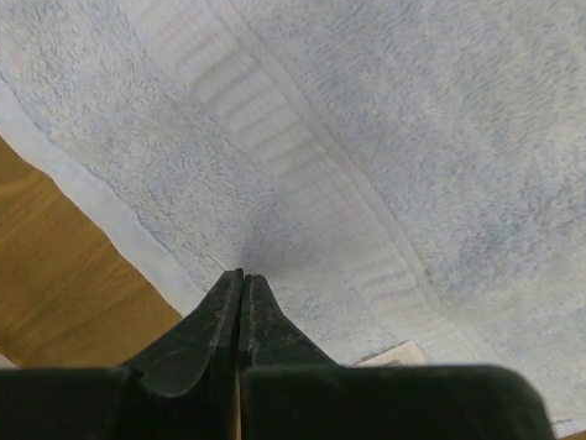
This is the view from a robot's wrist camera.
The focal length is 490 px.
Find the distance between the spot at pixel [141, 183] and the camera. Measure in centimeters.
The depth is 14.9 cm.

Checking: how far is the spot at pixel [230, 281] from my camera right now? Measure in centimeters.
It's roughly 13.2 cm from the lens.

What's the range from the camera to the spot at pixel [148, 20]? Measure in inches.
It's roughly 4.8 in from the lens.

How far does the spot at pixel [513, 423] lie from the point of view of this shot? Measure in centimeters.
Approximately 3.3 cm.

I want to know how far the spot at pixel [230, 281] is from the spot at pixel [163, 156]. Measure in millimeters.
Around 43 mm.

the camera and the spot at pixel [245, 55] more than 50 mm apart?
Yep.

